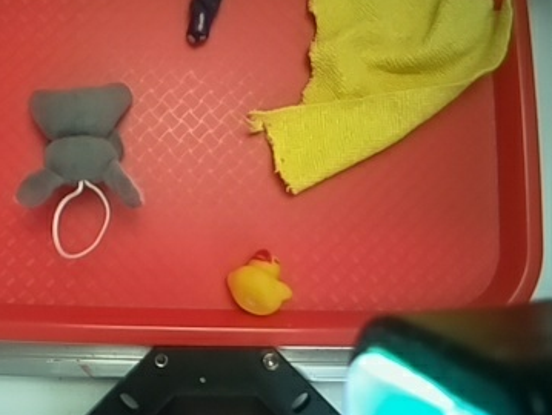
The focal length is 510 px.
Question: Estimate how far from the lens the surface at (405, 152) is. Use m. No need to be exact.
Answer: 0.32 m.

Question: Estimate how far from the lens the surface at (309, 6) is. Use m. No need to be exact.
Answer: 0.31 m.

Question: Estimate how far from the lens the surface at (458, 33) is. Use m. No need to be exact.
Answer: 0.32 m.

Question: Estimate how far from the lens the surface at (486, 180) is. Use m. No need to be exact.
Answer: 0.33 m.

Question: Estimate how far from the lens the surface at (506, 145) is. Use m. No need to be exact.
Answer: 0.33 m.

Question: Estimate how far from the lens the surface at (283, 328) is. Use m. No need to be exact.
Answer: 0.28 m.

